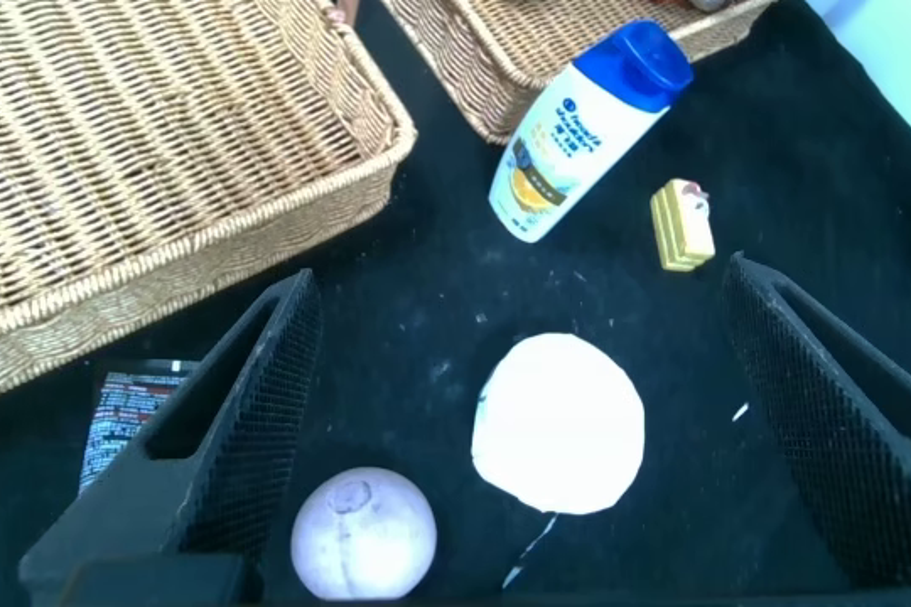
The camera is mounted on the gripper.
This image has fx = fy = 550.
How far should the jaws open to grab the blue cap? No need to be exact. approx. 46 mm
